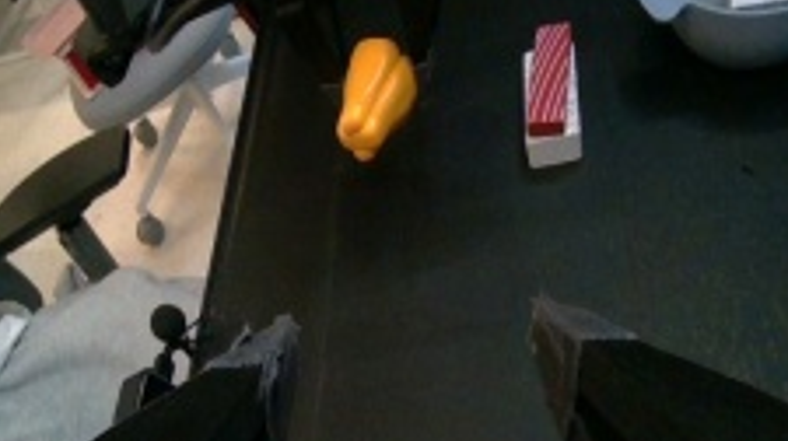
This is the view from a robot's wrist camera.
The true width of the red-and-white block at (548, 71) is 32 mm.
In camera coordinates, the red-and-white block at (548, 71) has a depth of 372 mm.
